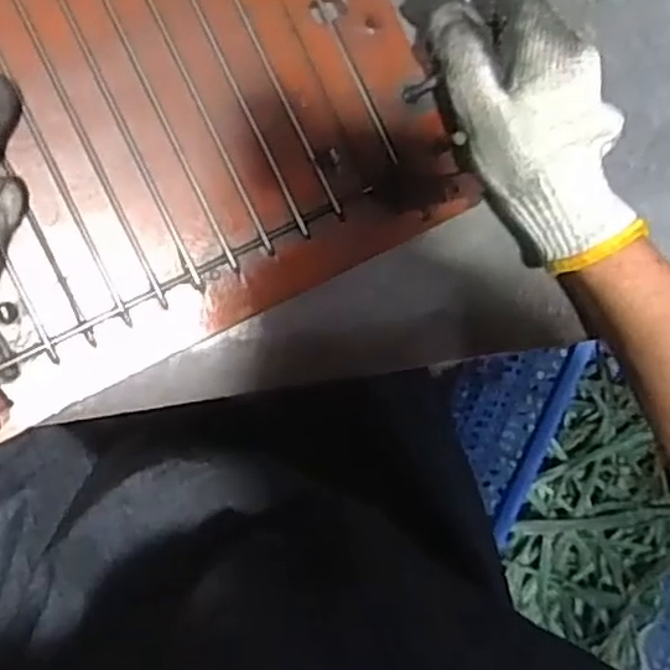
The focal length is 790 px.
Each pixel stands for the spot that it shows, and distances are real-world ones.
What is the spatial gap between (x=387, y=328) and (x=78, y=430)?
0.243m

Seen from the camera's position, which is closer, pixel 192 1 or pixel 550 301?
pixel 192 1

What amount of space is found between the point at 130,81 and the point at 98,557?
0.261 m

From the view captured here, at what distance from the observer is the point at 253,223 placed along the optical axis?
15.70 inches

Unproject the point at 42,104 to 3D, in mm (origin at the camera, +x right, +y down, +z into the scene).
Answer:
(-146, -115, 371)

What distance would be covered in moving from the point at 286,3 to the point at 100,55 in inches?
3.89

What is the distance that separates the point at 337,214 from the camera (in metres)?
0.406

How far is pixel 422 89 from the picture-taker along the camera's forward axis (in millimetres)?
401

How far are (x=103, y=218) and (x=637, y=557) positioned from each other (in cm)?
99.2

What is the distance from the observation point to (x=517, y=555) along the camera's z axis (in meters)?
1.111

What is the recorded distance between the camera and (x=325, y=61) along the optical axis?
0.399 meters

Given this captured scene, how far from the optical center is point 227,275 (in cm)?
39.9

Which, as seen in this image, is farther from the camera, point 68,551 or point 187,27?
point 68,551

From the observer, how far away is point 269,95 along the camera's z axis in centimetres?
39.4

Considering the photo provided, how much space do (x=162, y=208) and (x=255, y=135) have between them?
0.061m

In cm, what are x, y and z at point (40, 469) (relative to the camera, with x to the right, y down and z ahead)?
(-19.4, 8.7, 51.2)

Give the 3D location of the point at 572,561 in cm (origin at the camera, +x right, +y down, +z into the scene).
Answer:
(30.9, 29.4, 112.4)

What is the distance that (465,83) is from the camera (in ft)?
1.203

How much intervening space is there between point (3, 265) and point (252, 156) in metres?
0.136

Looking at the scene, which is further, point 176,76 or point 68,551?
point 68,551

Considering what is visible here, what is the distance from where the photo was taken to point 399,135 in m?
0.410
